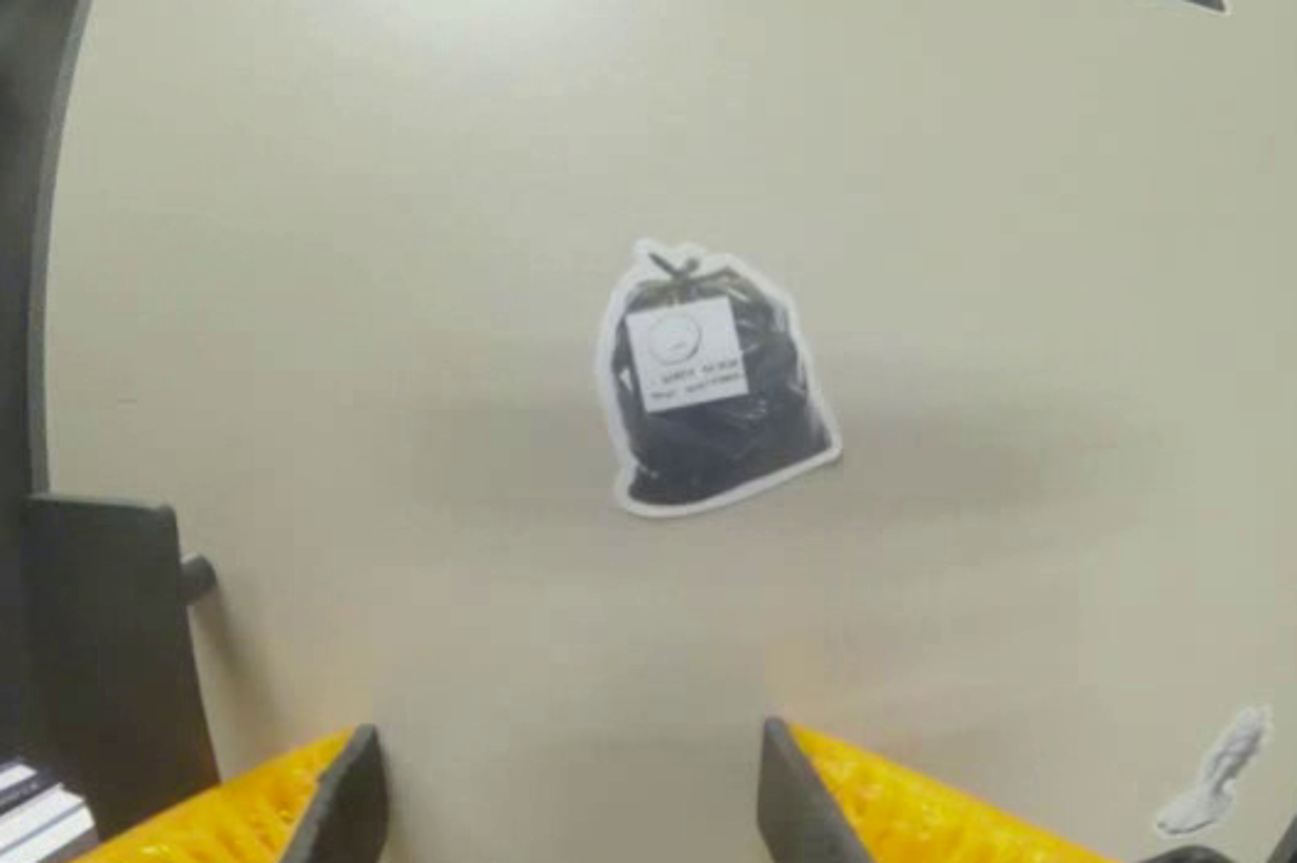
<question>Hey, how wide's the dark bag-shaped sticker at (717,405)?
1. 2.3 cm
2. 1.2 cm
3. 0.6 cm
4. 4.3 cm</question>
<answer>4. 4.3 cm</answer>
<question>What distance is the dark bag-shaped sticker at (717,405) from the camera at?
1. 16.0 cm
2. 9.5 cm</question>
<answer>1. 16.0 cm</answer>
